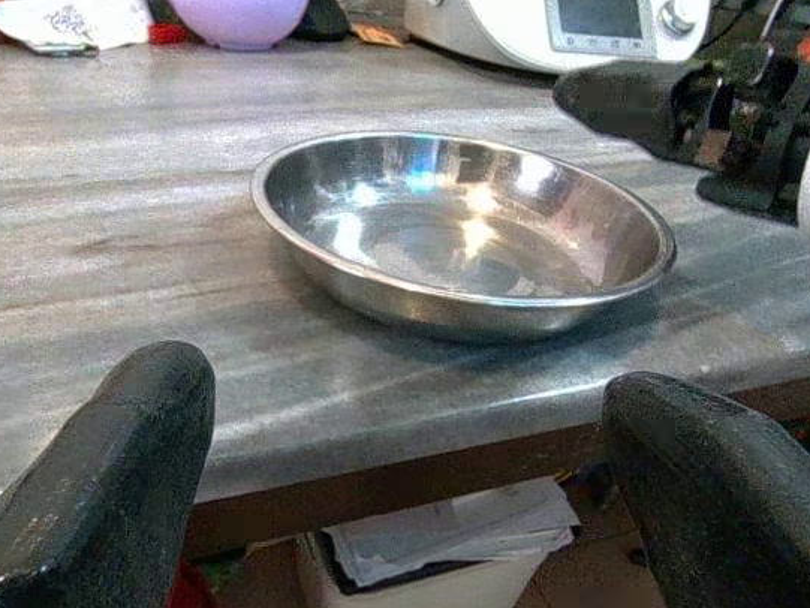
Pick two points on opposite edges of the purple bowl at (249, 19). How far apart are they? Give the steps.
Real size ≈ 10.7 cm
Edges: (181, 19), (300, 19)
Apparent size = 300 - 181 = 119 px
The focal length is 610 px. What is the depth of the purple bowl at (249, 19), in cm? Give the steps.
Distance from the camera = focal length * real size / apparent size = 610 * 10.7 / 119 = 54.8 cm
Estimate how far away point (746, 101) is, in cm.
19.8
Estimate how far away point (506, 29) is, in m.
0.545
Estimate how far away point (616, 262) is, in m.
0.238
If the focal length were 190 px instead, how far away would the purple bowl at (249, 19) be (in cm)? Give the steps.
Distance from the camera = focal length * real size / apparent size = 190 * 10.7 / 119 = 17.1 cm
